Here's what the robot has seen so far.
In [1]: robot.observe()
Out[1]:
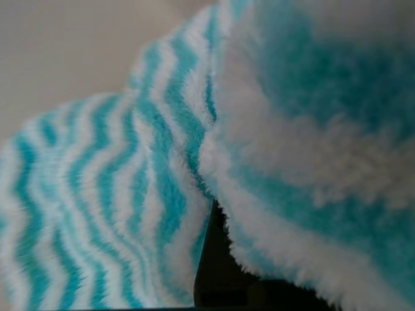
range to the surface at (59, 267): 152 millimeters
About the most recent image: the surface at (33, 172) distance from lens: 160 millimeters
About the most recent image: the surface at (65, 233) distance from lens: 153 millimeters
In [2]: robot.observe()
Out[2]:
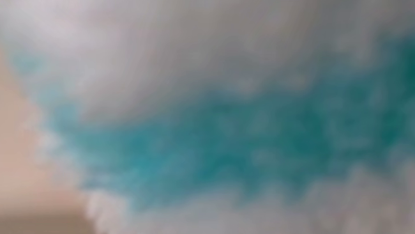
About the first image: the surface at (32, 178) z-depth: 160 millimeters
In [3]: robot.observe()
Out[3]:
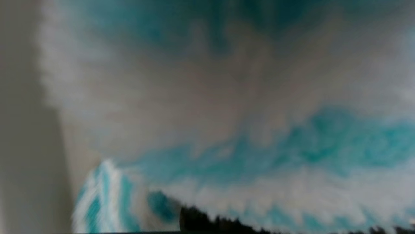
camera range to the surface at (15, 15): 155 millimeters
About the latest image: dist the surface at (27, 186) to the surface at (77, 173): 33 millimeters
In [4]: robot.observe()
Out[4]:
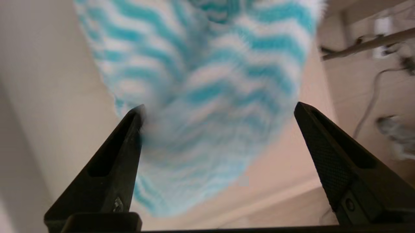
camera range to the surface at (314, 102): 281 millimeters
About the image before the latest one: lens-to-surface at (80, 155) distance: 171 millimeters
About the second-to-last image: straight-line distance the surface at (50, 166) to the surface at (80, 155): 22 millimeters
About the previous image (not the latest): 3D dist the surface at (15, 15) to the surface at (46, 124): 84 millimeters
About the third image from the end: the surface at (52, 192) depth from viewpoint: 540 millimeters
